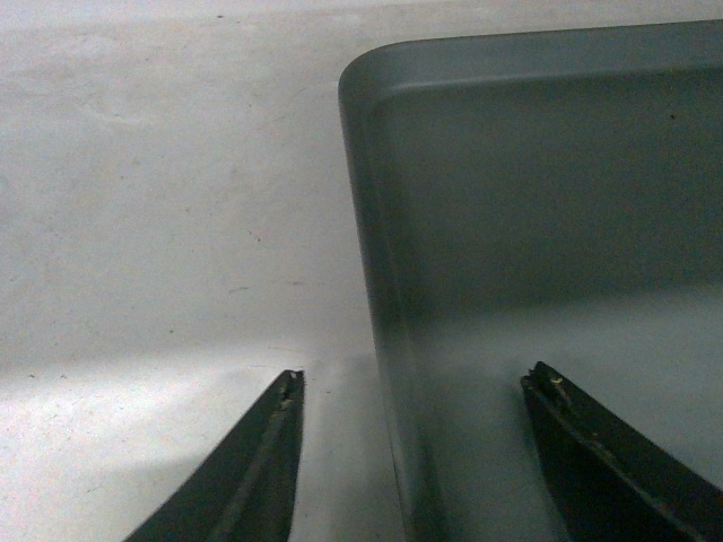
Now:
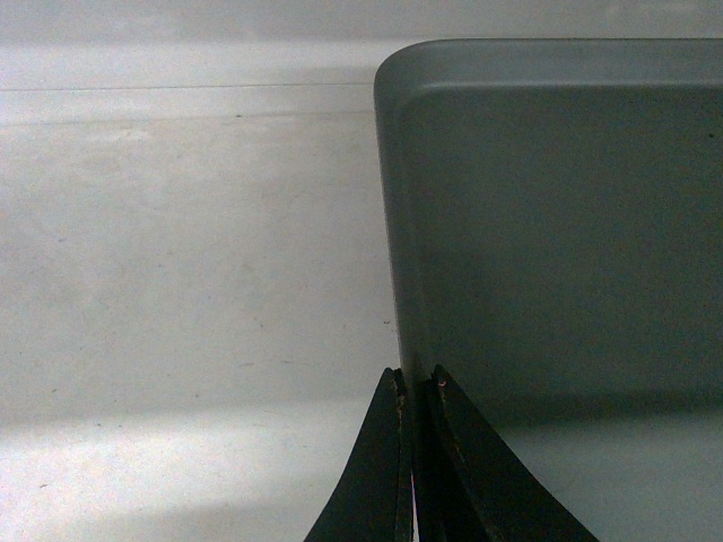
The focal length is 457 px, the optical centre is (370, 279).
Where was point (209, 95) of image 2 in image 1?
out of view
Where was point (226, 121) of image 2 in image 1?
[205, 22]
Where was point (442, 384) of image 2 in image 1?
on the gripper
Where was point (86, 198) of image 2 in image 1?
[28, 107]
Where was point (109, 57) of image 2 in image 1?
out of view
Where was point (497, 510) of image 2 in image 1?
on the gripper
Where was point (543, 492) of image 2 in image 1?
on the gripper
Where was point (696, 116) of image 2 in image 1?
out of view
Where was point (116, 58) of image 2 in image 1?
out of view
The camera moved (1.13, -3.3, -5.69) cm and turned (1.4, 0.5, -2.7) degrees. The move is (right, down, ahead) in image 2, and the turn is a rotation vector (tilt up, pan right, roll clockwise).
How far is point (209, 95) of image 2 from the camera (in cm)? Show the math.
In image 1: out of view, so can't triangulate
Estimated depth ≈ 30.7 cm
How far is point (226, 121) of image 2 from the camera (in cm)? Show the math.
In image 1: (205, 22)
Lens distortion: small
Without the rotation = (205, 22) rotated by (-1.4, -0.5, 2.7) degrees = (215, 28)
Shift in y = 28 − 121 = -93 px
Pixels from centre = 28 − 279 = -251 px
Depth = (focal length × move down − pixels from centre × move ahead) / shift = (457 × (-3.3) − (-251) × (-5.69)) / (-93) = (-1508.1 − 1428.19) / (-93) = -2936.29 / (-93) = 31.6 cm
